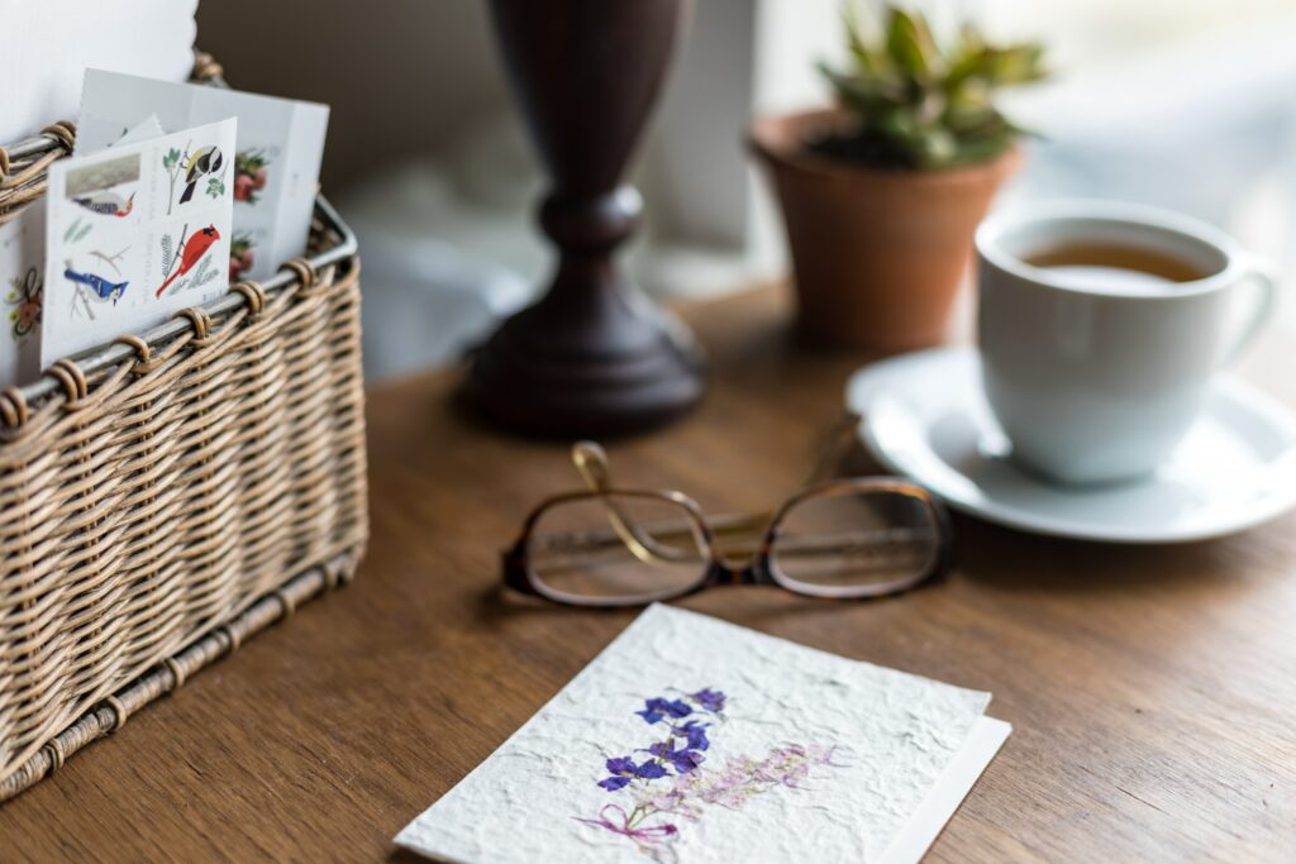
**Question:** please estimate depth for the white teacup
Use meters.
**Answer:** around 0.653 metres

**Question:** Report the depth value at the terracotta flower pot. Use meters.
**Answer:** around 0.797 metres

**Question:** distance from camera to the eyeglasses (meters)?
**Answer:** around 0.657 metres

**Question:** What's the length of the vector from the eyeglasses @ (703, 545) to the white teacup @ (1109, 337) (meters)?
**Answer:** around 0.143 metres

